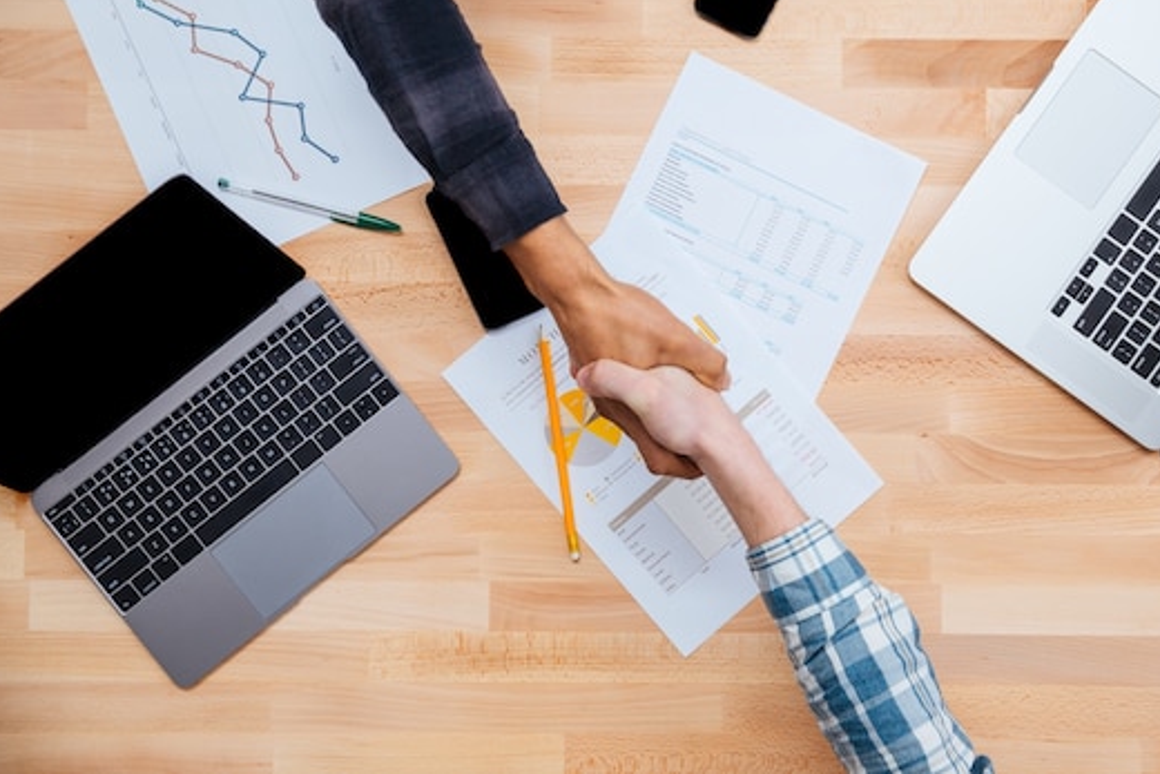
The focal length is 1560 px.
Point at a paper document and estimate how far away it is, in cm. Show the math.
Location: (614, 473)
Edge pixels: (529, 317), (757, 594)
Apparent size = sqrt((757 - 529)**2 + (594 - 317)**2) = 359 px
Actual size ~ 29.0 cm
Depth = focal length * actual size / apparent size = 1560 * 29.0 / 359 = 126.0 cm
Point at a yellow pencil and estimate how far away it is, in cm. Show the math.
Location: (558, 447)
Edge pixels: (543, 329), (576, 558)
Apparent size = sqrt((576 - 543)**2 + (558 - 329)**2) = 231 px
Actual size ~ 18.7 cm
Depth = focal length * actual size / apparent size = 1560 * 18.7 / 231 = 126.3 cm
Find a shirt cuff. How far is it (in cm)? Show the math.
Location: (804, 572)
Edge pixels: (755, 581), (859, 563)
Apparent size = sqrt((859 - 755)**2 + (581 - 563)**2) = 106 px
Actual size ~ 8.0 cm
Depth = focal length * actual size / apparent size = 1560 * 8.0 / 106 = 117.7 cm
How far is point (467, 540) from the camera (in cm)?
126.0
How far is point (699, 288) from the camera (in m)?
1.269
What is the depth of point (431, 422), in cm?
126.3
